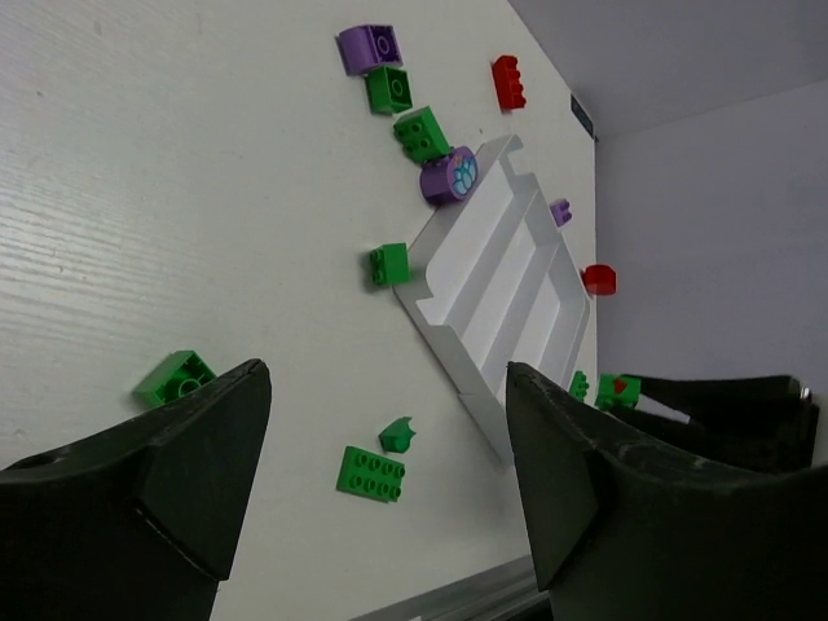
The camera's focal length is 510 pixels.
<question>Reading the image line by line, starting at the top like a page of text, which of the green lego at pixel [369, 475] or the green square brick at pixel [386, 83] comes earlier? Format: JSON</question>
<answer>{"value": "the green square brick"}</answer>
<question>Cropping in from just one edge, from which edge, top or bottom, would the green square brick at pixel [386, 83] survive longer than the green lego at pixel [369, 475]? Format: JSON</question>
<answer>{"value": "bottom"}</answer>
